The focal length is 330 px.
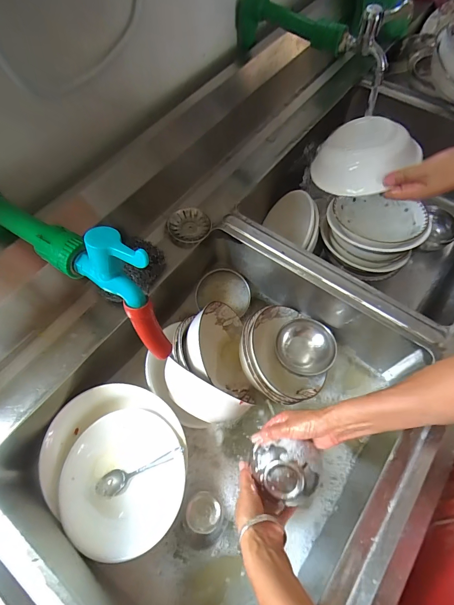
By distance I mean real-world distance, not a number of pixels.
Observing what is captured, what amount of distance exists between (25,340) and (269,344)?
408 mm

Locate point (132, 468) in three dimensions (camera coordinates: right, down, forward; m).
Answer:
(-0.146, 0.254, 0.505)

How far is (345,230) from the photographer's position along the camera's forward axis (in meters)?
0.621

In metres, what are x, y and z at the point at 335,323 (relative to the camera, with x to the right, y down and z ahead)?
(0.211, 0.041, 0.636)

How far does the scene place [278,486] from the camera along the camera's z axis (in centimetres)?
45.6

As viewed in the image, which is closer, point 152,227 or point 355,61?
point 152,227

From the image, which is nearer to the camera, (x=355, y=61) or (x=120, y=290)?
(x=120, y=290)

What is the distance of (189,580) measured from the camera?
1.534 feet

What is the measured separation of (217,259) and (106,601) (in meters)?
0.535

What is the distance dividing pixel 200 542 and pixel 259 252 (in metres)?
0.460

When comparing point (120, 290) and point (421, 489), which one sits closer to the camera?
point (120, 290)

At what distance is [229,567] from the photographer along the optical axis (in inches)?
18.78

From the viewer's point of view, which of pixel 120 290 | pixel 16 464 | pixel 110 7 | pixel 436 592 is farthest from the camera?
pixel 16 464

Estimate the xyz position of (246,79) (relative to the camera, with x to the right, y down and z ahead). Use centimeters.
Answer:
(3.3, -38.1, 56.3)

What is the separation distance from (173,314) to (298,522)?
1.309 feet

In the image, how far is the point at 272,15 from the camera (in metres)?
0.492

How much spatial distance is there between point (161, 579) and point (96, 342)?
1.135ft

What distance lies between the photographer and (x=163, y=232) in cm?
56.6

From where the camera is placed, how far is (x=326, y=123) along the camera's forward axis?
0.727 meters

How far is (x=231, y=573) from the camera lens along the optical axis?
0.474 m

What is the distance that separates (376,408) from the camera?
1.360ft

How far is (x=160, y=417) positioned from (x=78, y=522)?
17.5cm

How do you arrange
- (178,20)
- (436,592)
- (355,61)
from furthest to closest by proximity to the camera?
(355,61) > (178,20) > (436,592)
